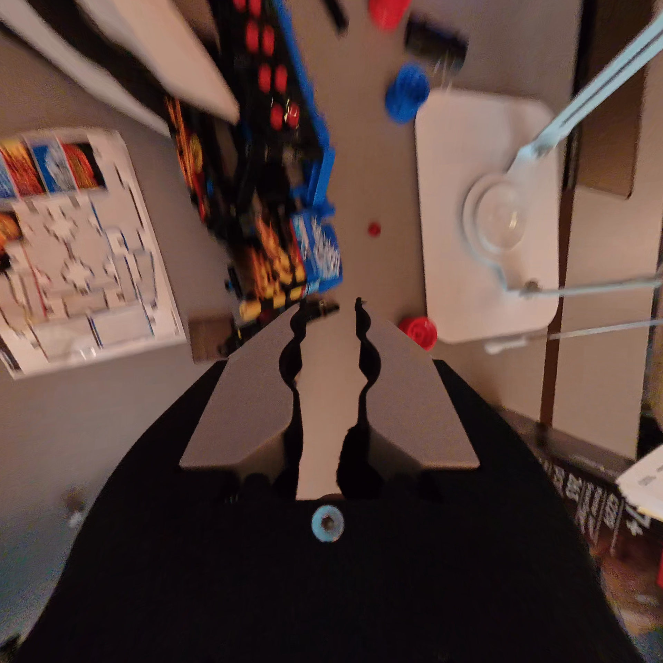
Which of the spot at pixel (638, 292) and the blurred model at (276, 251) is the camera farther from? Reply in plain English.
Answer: Between the blurred model at (276, 251) and the spot at pixel (638, 292), the one that lies farther from the camera is the spot at pixel (638, 292).
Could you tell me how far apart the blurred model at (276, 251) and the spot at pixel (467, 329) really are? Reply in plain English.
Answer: The distance separating the blurred model at (276, 251) and the spot at pixel (467, 329) is roughly 21.3 cm.
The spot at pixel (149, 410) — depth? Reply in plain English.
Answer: The depth of the spot at pixel (149, 410) is 20.7 cm.
